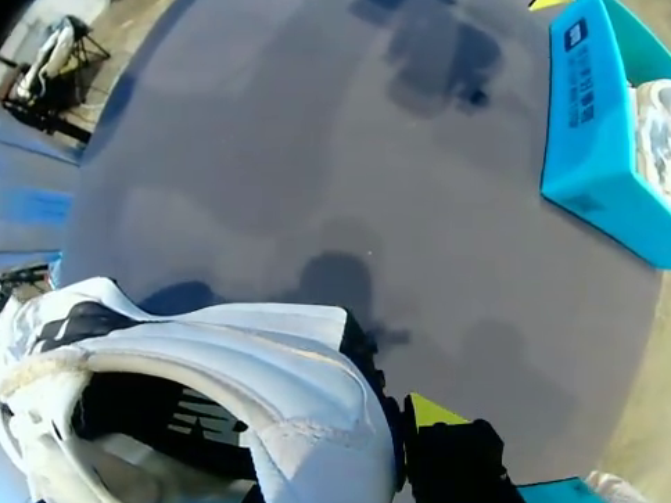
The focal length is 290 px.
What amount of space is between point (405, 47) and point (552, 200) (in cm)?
25.9

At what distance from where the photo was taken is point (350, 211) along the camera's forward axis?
28.9 cm

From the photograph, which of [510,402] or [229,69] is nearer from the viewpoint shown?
[510,402]

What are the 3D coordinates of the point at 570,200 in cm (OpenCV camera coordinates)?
(25.8, -6.8, 24.7)

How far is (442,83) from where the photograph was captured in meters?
0.29

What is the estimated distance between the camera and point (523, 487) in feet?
0.86

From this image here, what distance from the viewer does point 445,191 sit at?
0.28 metres

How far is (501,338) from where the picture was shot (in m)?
0.28

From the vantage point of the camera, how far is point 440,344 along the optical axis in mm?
281

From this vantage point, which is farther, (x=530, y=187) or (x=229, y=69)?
(x=229, y=69)

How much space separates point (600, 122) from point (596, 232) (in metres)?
0.17

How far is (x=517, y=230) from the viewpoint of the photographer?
28.0 centimetres

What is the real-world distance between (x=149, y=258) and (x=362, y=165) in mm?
266

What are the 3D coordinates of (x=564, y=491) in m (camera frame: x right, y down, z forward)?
(0.349, 0.376, 0.229)

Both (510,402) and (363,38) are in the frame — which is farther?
(363,38)

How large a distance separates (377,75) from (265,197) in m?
0.19

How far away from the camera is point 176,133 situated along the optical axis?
0.991 ft

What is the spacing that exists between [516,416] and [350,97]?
0.44 m

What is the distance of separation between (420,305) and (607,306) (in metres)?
0.29

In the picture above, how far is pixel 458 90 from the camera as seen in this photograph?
0.29m

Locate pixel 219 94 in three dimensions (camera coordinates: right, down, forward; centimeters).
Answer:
(-14.8, -19.2, 30.1)
